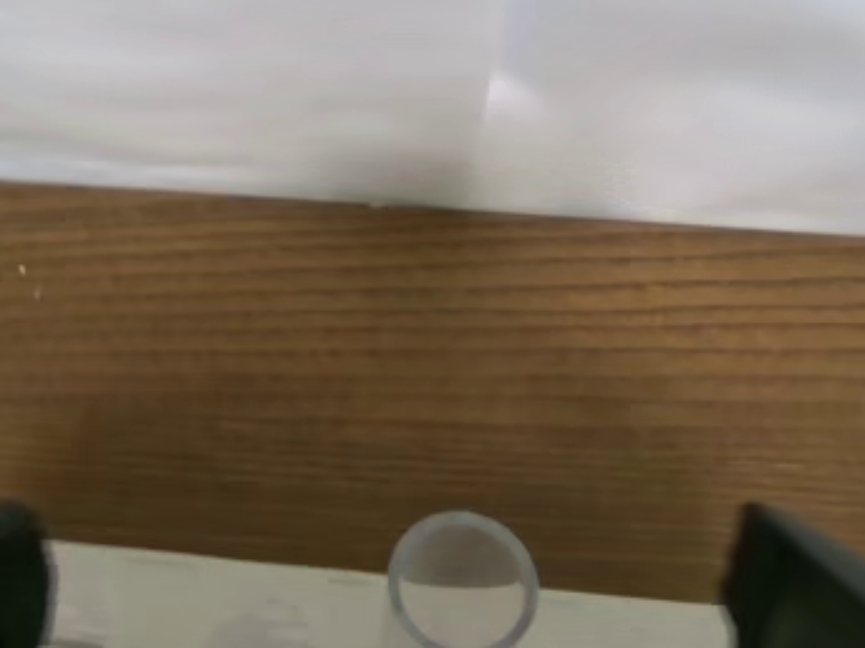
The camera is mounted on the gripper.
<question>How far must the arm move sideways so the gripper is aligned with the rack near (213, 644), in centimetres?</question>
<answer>left by 4.9</answer>
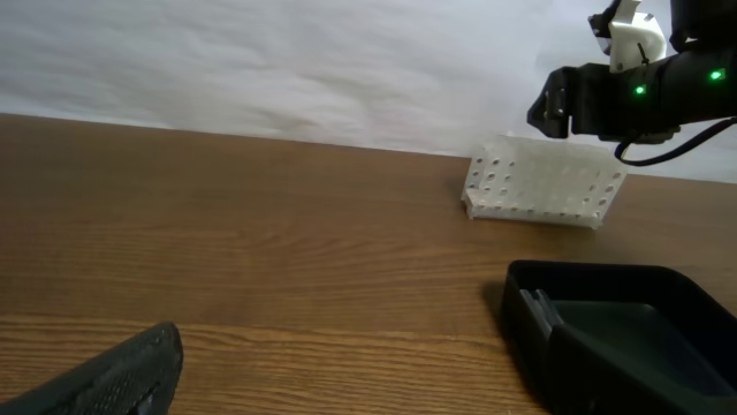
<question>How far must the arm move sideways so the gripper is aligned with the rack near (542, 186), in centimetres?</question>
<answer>right by 21.7</answer>
